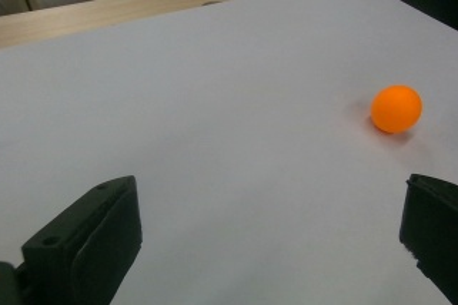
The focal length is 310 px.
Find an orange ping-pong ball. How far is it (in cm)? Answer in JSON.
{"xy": [395, 110], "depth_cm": 25.0}
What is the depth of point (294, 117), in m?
0.271
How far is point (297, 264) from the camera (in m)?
0.189
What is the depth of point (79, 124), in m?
0.232
